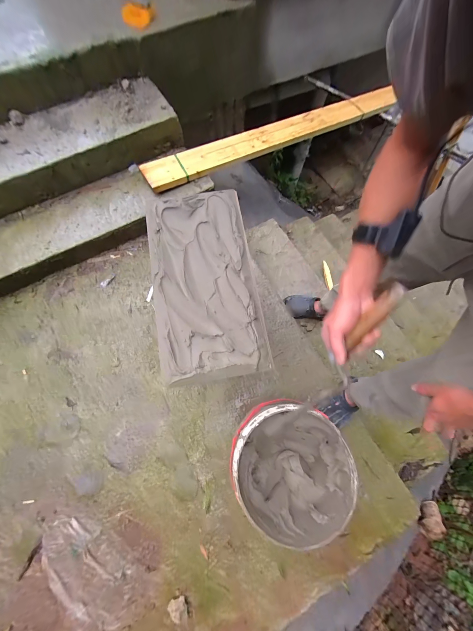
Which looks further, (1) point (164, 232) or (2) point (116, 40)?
(2) point (116, 40)

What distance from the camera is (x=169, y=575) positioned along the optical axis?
31.27 inches

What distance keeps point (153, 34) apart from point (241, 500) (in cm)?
185.4

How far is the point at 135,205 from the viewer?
109.2cm

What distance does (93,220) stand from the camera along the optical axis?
107.4 centimetres

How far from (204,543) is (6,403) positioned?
0.932m

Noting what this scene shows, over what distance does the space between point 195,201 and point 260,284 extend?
47.5cm

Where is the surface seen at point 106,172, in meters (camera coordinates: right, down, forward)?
(-0.621, -0.681, 1.120)

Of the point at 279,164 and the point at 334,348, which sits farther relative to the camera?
the point at 279,164

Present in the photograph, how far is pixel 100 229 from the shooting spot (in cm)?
105.0

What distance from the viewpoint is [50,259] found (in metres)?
1.030

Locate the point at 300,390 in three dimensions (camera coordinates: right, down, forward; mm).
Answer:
(269, 316, 987)

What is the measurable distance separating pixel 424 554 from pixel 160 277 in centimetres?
163.7

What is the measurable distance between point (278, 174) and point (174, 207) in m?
2.040

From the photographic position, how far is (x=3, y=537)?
2.664 ft

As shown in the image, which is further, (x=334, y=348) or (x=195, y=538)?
(x=195, y=538)

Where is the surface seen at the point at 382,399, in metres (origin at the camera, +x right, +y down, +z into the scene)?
(0.417, 0.241, 0.674)

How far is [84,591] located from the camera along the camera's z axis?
2.524 ft

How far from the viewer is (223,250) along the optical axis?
2.275 ft

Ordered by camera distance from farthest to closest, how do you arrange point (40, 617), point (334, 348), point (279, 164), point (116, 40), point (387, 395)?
point (279, 164)
point (116, 40)
point (40, 617)
point (387, 395)
point (334, 348)

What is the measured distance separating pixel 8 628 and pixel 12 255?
1.298 m

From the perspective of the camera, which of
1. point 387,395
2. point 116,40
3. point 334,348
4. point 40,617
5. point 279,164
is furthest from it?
point 279,164

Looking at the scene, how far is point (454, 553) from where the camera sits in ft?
3.374
